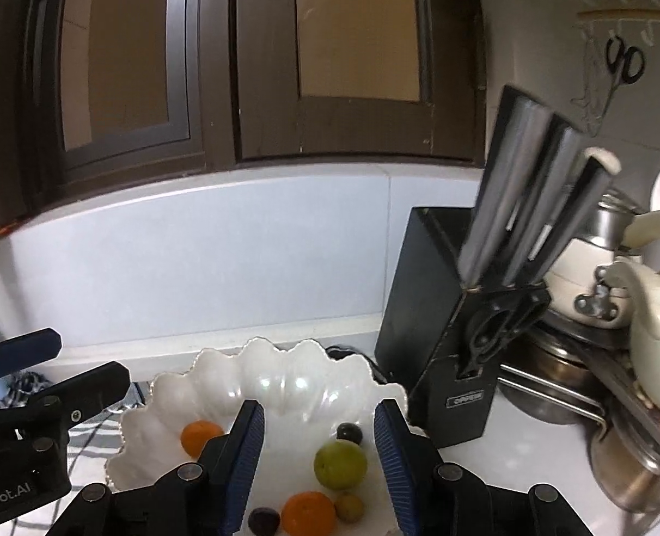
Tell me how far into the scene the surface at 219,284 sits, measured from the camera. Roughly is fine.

~40 centimetres

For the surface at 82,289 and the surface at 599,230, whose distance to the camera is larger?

the surface at 82,289

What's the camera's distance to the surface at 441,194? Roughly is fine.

~41 centimetres

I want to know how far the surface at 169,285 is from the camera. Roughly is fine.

~38 centimetres

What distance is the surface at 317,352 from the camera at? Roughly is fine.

~37 centimetres

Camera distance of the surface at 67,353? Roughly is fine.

~37 centimetres

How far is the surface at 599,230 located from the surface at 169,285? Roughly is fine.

~49 centimetres

